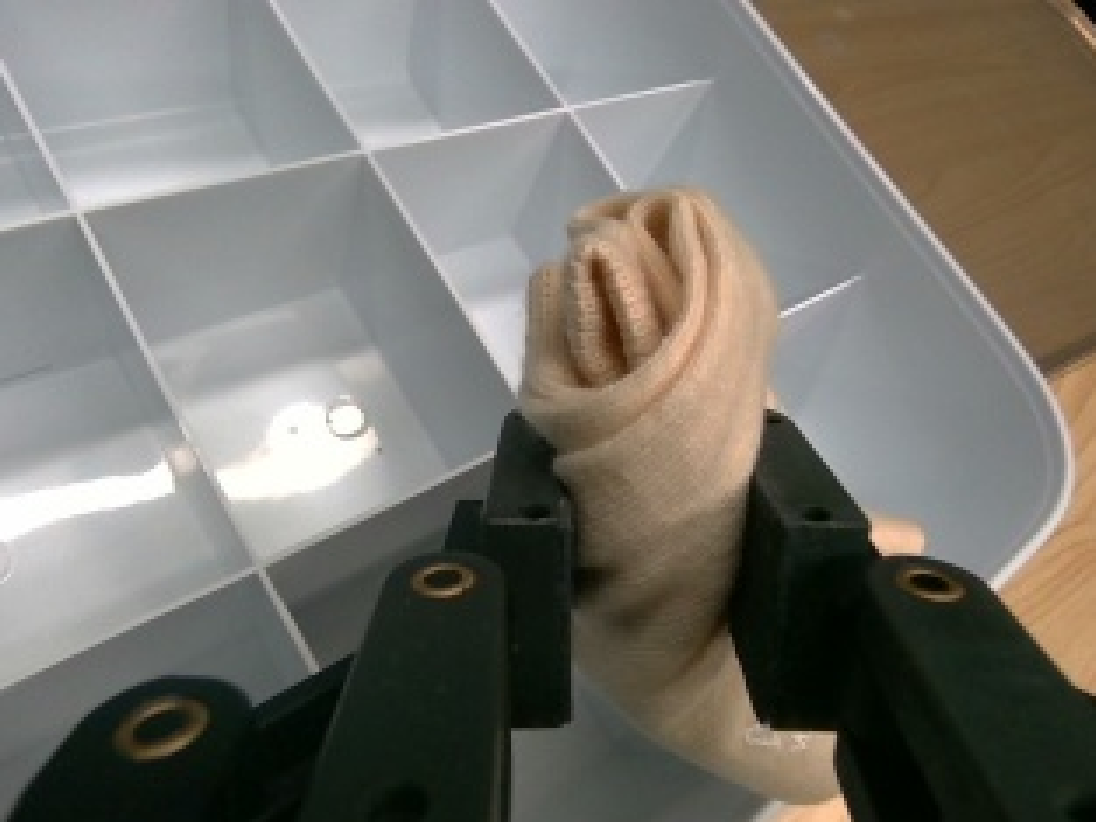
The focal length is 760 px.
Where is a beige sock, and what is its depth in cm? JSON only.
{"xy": [653, 327], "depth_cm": 8.4}
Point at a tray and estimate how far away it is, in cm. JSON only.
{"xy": [197, 211], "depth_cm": 16.1}
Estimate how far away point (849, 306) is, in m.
0.23
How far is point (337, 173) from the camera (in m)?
0.17
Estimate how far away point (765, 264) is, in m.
0.25
